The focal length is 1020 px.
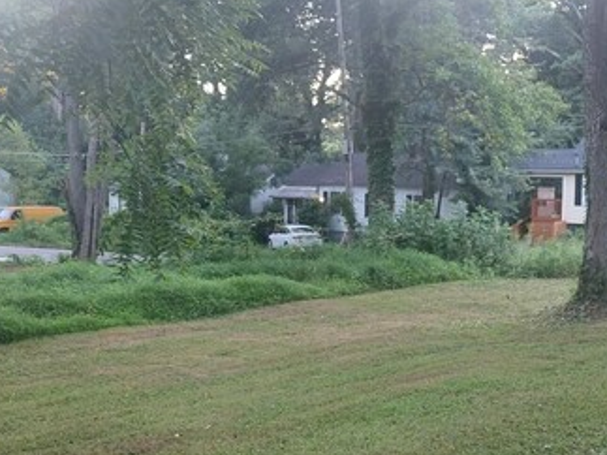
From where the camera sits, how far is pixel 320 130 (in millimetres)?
42811

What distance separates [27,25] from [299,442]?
336 centimetres

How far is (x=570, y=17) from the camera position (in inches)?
1506

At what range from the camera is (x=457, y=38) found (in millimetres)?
25962

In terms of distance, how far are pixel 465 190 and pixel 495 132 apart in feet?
41.9

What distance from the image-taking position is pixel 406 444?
22.8ft

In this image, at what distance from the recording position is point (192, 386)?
10.2m

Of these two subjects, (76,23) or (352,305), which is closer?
(76,23)

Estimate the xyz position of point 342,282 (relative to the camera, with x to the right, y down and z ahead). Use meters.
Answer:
(0.85, 1.18, 21.82)

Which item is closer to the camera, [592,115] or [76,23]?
[76,23]

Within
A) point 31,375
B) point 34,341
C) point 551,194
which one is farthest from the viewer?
point 551,194

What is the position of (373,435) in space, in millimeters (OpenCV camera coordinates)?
(505, 1505, 7388)

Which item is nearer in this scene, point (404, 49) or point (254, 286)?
point (254, 286)

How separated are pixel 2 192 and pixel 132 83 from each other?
190 ft

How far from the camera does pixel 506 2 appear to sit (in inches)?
1055

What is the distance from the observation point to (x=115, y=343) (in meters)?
13.8

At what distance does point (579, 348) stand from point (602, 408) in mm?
4052

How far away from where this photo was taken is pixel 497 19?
1140 inches

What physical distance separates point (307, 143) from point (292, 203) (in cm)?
572

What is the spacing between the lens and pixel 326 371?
35.6 ft

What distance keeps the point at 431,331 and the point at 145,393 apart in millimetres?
5484

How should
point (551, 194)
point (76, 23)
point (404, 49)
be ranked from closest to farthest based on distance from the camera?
point (76, 23)
point (404, 49)
point (551, 194)

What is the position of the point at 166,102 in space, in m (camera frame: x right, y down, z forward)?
(-0.89, -0.82, 6.76)
